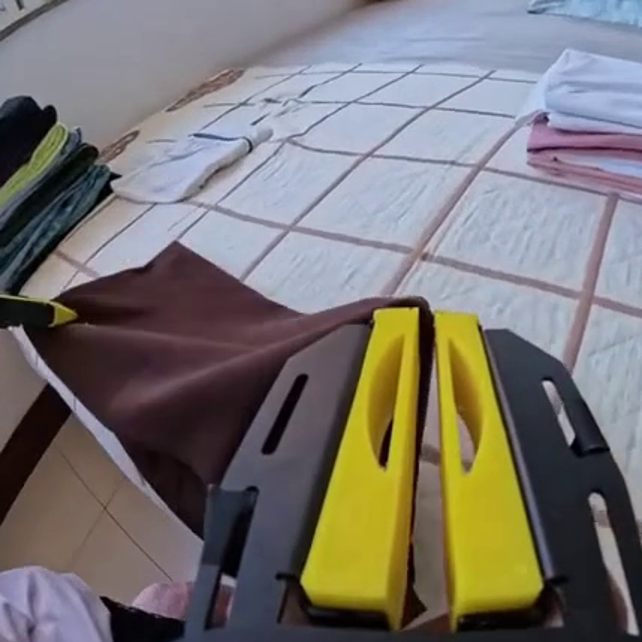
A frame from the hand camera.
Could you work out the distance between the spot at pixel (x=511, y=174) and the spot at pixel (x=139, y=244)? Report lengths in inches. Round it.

23 in.

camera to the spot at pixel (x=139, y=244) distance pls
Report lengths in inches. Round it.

27 in.

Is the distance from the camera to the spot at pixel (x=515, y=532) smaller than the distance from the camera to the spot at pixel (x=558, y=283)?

Yep.

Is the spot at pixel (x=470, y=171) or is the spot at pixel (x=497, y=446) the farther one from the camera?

The spot at pixel (x=470, y=171).

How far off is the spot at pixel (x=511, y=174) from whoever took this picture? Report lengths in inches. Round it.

20 in.

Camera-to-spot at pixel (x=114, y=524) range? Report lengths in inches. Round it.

42 in.

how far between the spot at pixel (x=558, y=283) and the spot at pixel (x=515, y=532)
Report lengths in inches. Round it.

15 in.

